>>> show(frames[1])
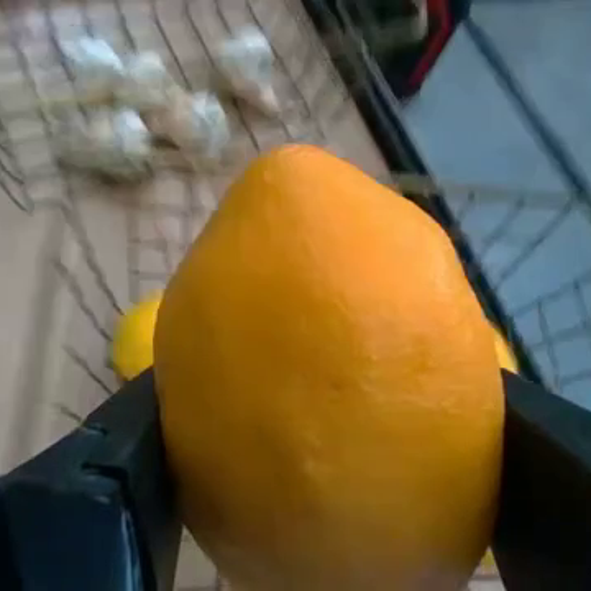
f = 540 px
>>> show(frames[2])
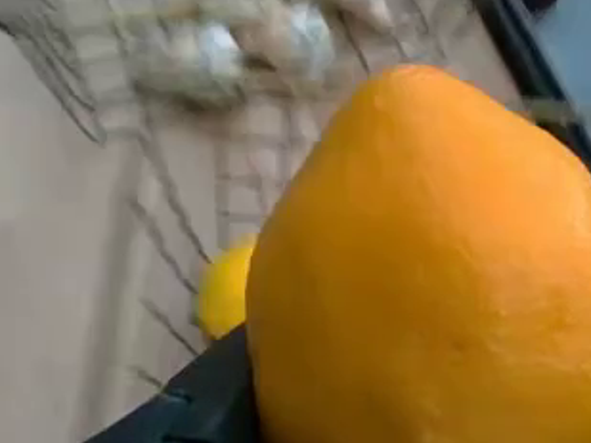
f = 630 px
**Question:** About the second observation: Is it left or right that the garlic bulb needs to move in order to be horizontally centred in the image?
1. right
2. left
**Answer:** 1

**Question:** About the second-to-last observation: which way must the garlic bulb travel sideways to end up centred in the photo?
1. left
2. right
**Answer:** 2

